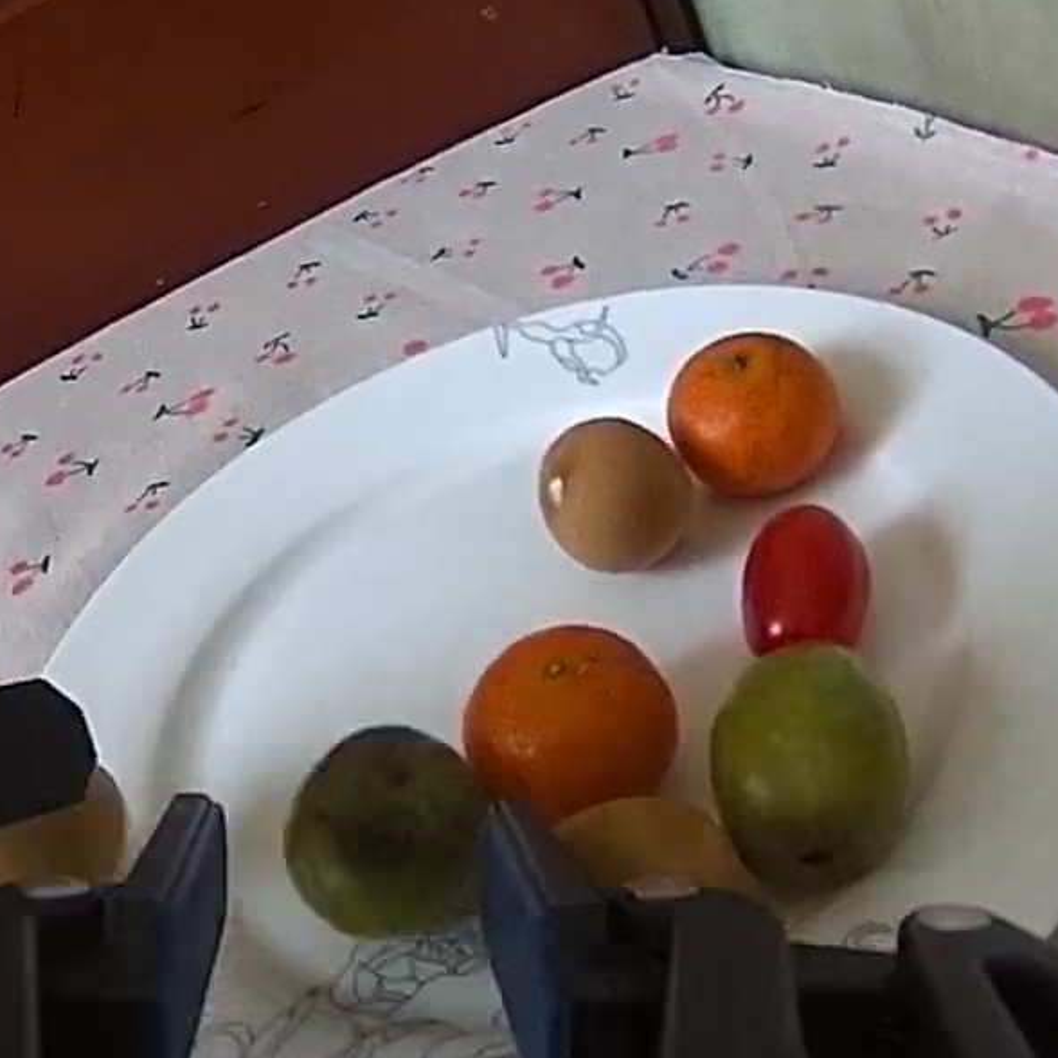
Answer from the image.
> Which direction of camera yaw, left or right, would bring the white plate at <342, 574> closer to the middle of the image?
left
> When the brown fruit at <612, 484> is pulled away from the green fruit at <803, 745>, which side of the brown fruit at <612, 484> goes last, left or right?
right
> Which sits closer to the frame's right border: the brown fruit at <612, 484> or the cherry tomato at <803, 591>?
the cherry tomato
